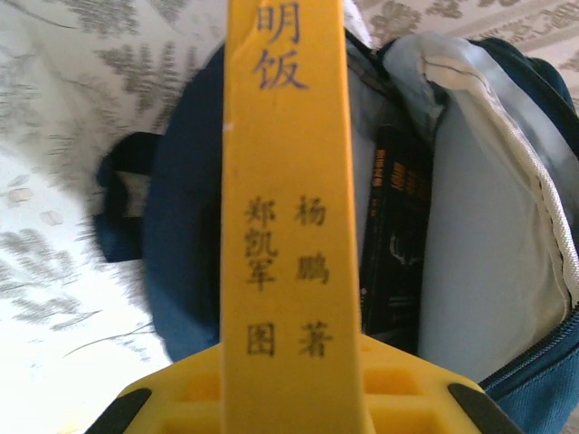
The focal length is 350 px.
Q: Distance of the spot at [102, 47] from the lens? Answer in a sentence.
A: The camera is 19.8 cm from the spot at [102, 47].
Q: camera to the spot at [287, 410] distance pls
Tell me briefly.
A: Approximately 4.8 cm.
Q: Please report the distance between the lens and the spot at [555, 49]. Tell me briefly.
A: 45.4 cm from the camera.
